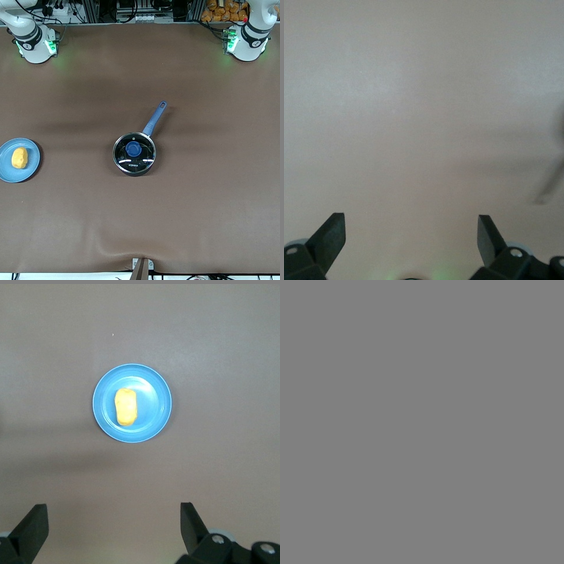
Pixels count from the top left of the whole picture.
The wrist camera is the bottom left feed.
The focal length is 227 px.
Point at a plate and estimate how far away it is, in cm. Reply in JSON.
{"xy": [153, 401], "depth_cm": 57.9}
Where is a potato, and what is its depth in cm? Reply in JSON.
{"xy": [126, 407], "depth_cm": 53.6}
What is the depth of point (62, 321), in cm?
55.8
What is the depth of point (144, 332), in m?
0.560
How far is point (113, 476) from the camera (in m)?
0.615
